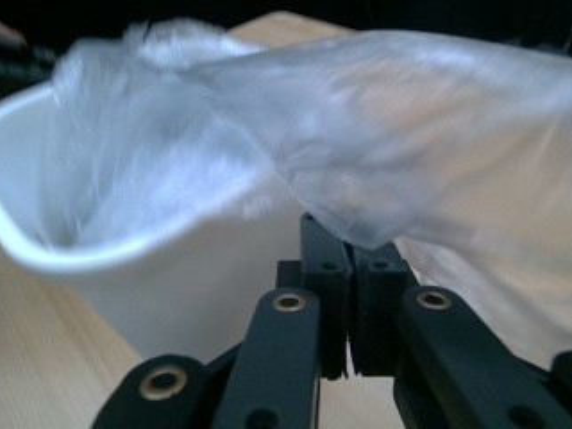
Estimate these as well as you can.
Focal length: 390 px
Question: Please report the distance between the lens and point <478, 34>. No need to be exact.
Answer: 1.73m

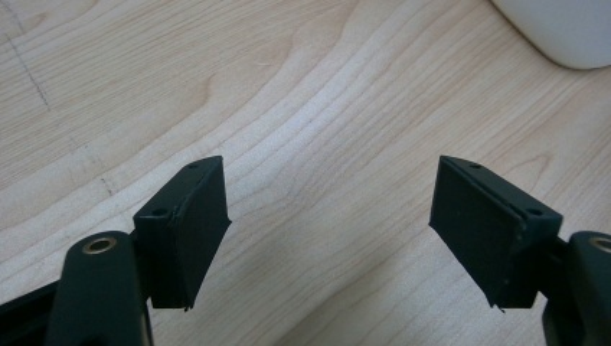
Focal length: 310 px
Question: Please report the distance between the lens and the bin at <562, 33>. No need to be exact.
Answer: 0.18m

